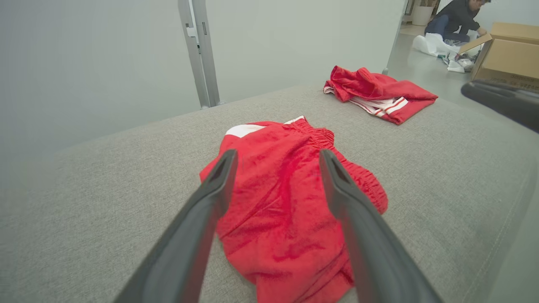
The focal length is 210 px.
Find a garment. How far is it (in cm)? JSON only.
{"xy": [390, 98], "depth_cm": 42.3}
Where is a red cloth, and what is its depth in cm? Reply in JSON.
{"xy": [279, 232], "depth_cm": 16.7}
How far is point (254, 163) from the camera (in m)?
0.193
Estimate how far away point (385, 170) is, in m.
0.280
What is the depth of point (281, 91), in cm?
53.7
